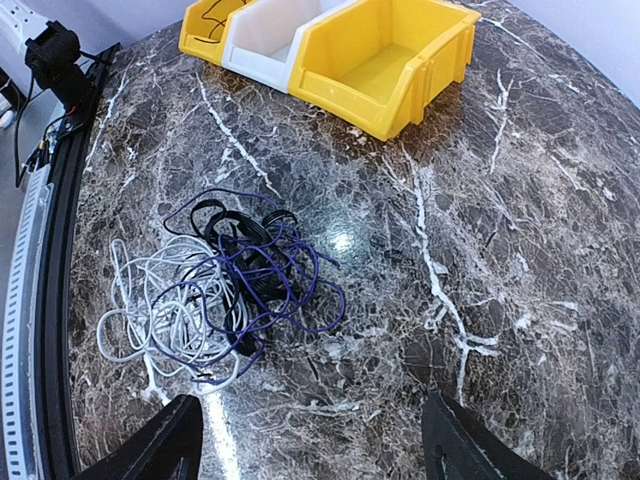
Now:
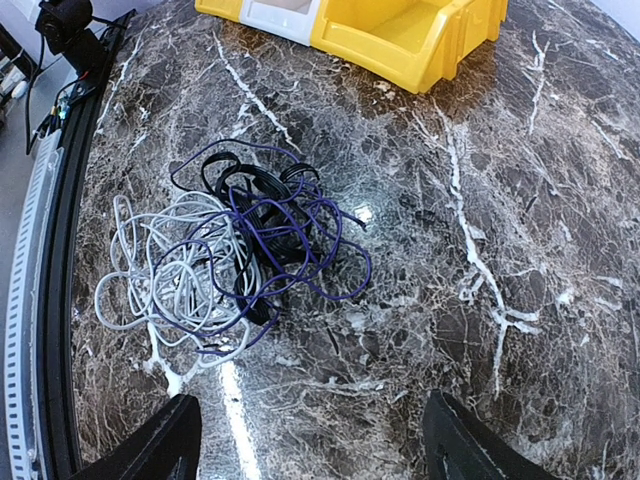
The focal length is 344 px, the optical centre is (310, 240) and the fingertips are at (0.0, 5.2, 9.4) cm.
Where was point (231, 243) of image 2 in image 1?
[219, 283]
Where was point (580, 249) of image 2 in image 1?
[536, 278]
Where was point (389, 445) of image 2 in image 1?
[366, 458]
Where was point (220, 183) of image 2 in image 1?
[209, 229]
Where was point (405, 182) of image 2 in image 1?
[375, 224]
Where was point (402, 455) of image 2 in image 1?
[378, 467]
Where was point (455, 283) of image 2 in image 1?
[420, 314]
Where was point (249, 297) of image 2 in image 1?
[238, 332]
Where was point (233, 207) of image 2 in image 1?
[220, 251]
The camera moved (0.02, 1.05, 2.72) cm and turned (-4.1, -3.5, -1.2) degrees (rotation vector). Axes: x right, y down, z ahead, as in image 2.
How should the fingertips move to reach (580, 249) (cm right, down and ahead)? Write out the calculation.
Same point in image 1: (536, 278)
Lens distortion: too large to triangulate
Depth by eye ~ 18.2 cm
Right of the camera ~ 18.2 cm
Down from the camera ~ 0.6 cm
From the fingertips = (right, down, depth) - fingertips = (18.2, 0.6, 18.2) - (0.0, 5.2, 9.4) = (18.2, -4.6, 8.8) cm
If I closed now, would that point be between the fingertips? no
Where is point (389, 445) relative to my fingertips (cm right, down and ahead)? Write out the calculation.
Same point in image 1: (366, 458)
Lens distortion: too large to triangulate
Depth by eye ~ 16.8 cm
Right of the camera ~ 4.5 cm
Down from the camera ~ 11.6 cm
From the fingertips = (right, down, depth) - fingertips = (4.5, 11.6, 16.8) - (0.0, 5.2, 9.4) = (4.5, 6.4, 7.4) cm
If I closed now, would that point be between the fingertips? no
